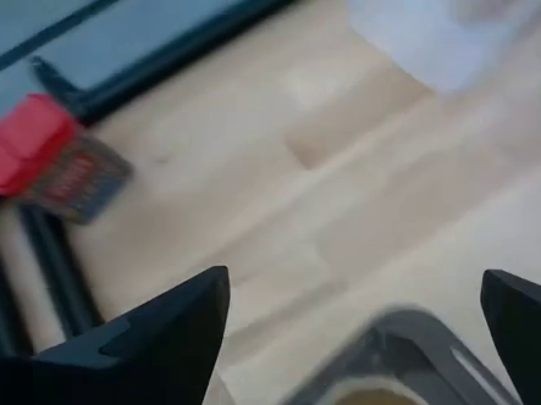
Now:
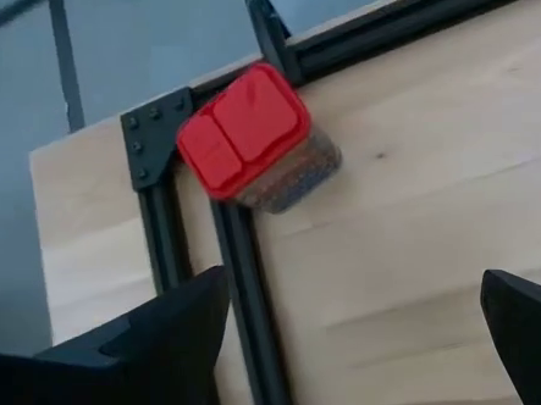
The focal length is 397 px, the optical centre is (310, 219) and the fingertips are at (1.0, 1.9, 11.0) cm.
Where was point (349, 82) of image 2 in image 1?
[130, 113]
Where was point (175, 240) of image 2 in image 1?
out of view
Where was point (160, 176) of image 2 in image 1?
out of view
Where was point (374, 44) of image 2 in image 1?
[140, 81]
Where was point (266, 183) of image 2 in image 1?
[58, 186]
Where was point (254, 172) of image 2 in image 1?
[34, 169]
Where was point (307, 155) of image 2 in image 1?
[88, 158]
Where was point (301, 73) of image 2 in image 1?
[84, 110]
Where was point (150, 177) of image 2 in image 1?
out of view
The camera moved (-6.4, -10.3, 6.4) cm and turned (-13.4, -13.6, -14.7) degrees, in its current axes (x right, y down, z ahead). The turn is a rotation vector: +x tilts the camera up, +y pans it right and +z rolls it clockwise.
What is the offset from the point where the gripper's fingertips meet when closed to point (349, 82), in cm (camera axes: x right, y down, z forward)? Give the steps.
In image 1: (130, 113)
Lens distortion: small
Corrected for the turn = (130, 113) rotated by (13.4, 13.6, 14.7) degrees = (266, -16)
Parallax in y = -16 - 82 = -98 px
Pixels from centre = -16 - 219 = -235 px
Depth = (focal length * move down - pixels from centre * move ahead) / parallax = (397 * (-10.3) - (-235) * 6.4) / (-98) = (-4089.1 - (-1504)) / (-98) = -2585.1 / (-98) = 26.4 cm
Right of the camera = (x - centre x) * depth / focal length = (349 - 310) * 26.4 / 397 = 2.6 cm
Down from the camera = (y - centre y) * depth / focal length = (82 - 219) * 26.4 / 397 = -9.1 cm
From the fingertips = (right, down, depth) - fingertips = (2.6, -9.1, 26.4) - (1.0, 1.9, 11.0) = (1.6, -11.0, 15.4) cm
Between the fingers? no
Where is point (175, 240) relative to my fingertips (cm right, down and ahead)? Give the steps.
In image 1: out of view, so can't triangulate
Depth: about 27.8 cm
Right of the camera = (x - centre x) * depth / focal length = (175 - 310) * 27.8 / 397 = -9.5 cm
Down from the camera = (y - centre y) * depth / focal length = (240 - 219) * 27.8 / 397 = 1.5 cm
From the fingertips = (right, down, depth) - fingertips = (-9.5, 1.5, 27.8) - (1.0, 1.9, 11.0) = (-10.5, -0.4, 16.8) cm
Between the fingers? no
